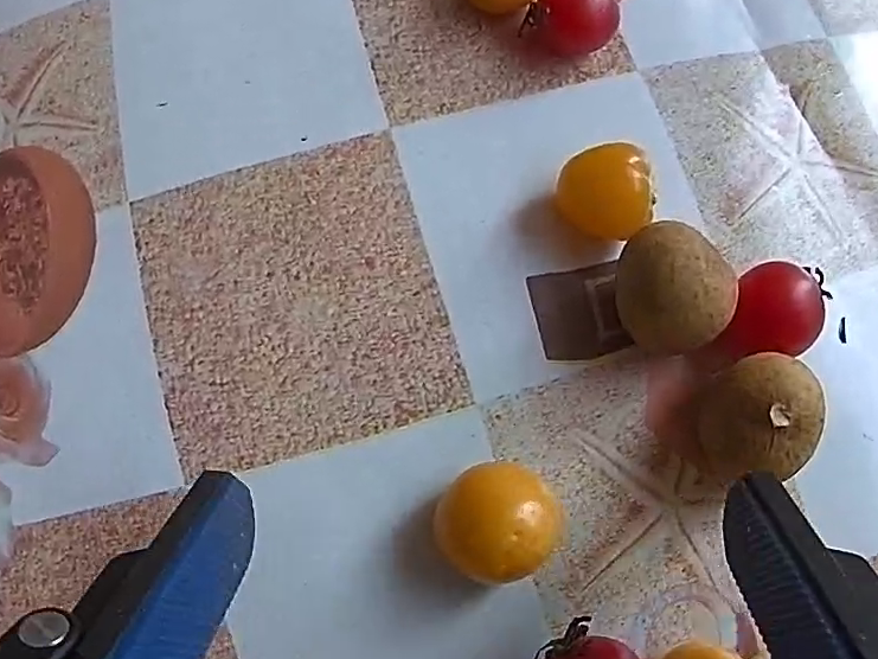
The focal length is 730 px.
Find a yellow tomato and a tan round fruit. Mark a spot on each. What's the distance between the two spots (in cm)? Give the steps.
Yellow tomato: at (498, 514), depth ≈ 12.9 cm
Tan round fruit: at (762, 414), depth ≈ 13.1 cm
Offset across the image ≈ 5.3 cm
Depth offset = 13.1 - 12.9 = 0.2 cm
Distance = sqrt(offset across the image^2 + depth offset^2) = sqrt(5.3^2 + 0.2^2) = 5.3 cm
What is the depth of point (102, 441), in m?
0.139
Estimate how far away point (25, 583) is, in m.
0.128
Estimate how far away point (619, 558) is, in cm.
14.4
